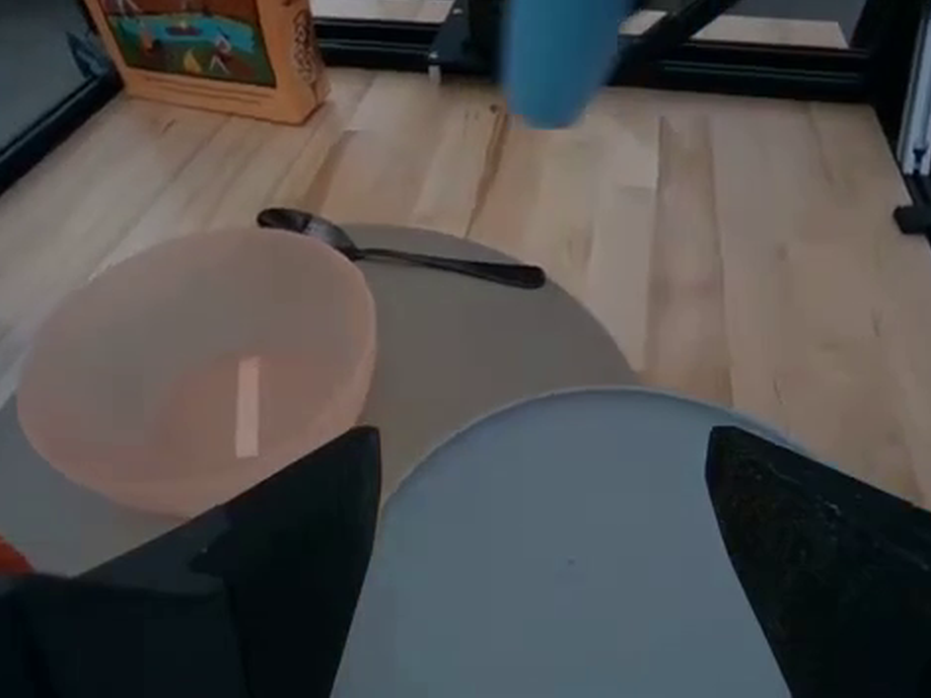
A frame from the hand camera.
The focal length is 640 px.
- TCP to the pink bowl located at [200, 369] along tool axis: 26.2 cm
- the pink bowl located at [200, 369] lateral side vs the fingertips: Left
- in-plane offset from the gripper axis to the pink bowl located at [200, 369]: Left 19.1 cm, down 8.9 cm
